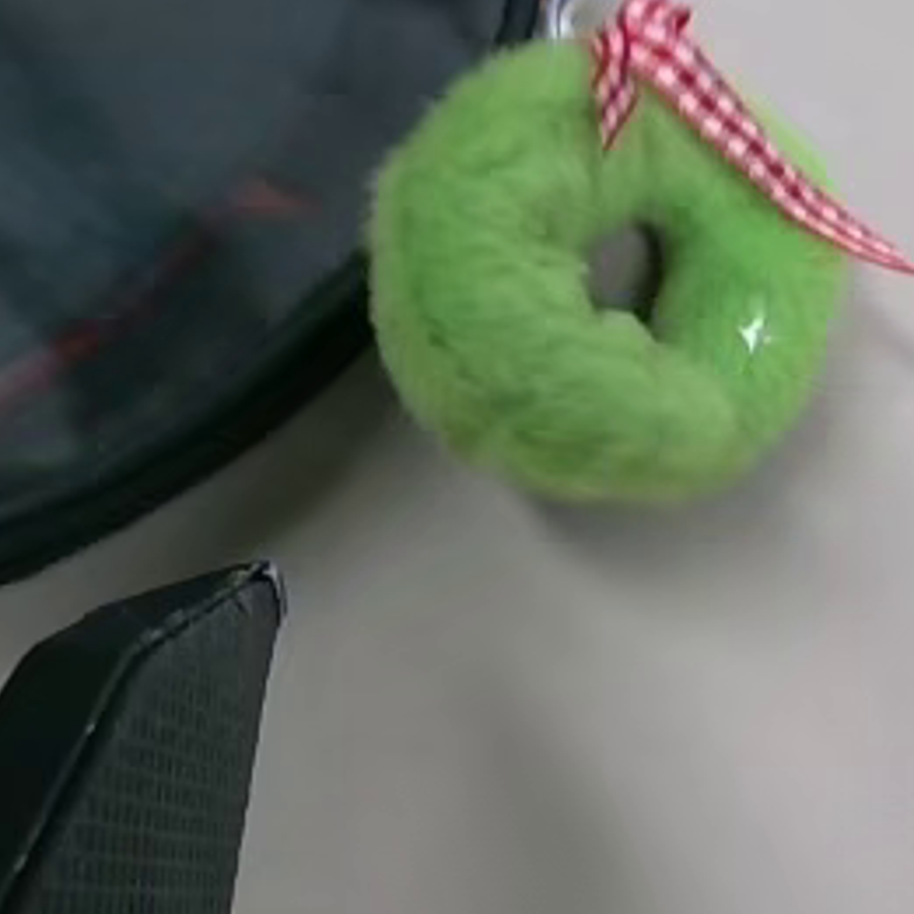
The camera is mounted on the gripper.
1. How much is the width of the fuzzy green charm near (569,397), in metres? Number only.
0.057
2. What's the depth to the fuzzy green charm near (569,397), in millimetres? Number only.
150
